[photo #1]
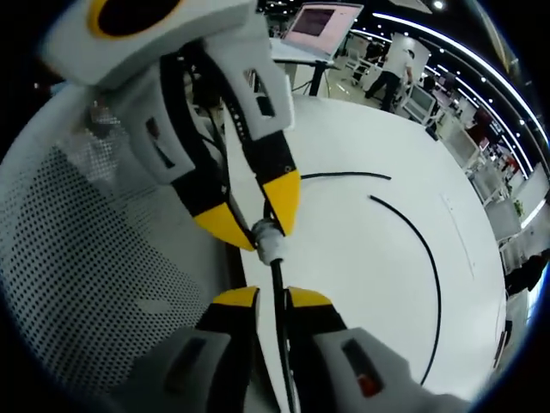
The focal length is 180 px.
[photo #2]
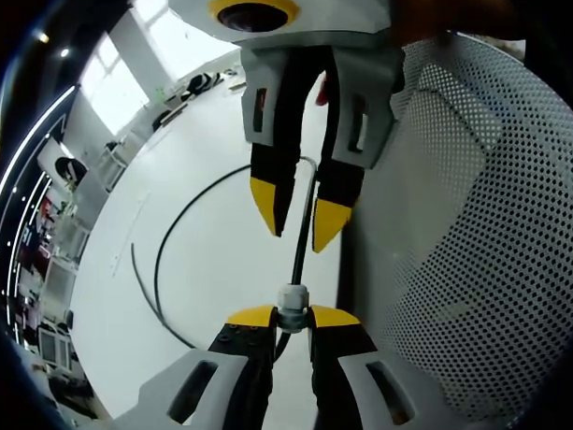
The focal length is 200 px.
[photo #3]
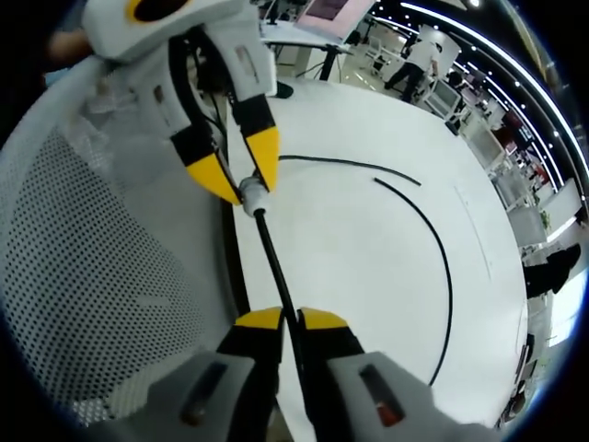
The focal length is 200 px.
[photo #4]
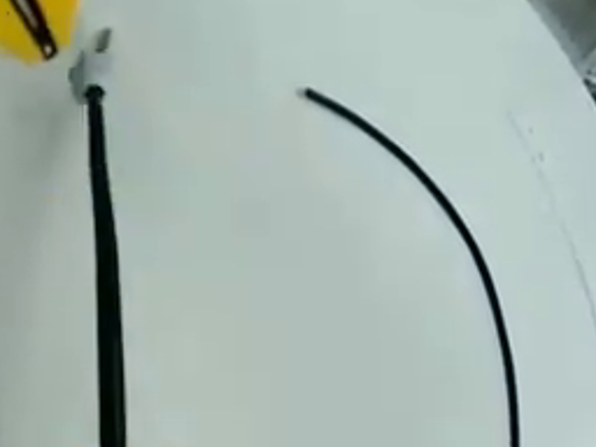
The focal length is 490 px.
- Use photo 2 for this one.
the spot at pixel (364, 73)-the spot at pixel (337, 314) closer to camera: spot at pixel (364, 73)
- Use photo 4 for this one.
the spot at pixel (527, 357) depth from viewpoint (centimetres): 36
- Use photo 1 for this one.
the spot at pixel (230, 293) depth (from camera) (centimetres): 9
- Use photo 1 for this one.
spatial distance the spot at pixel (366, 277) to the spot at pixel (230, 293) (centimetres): 21
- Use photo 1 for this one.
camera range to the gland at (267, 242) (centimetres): 11
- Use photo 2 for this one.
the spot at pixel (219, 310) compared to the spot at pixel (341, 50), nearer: spot at pixel (341, 50)
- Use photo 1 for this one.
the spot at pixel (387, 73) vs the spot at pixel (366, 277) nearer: spot at pixel (366, 277)
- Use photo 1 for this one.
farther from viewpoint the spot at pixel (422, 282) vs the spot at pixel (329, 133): spot at pixel (329, 133)
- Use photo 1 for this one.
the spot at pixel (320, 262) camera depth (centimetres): 22
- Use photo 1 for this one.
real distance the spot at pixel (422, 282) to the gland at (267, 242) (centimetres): 31
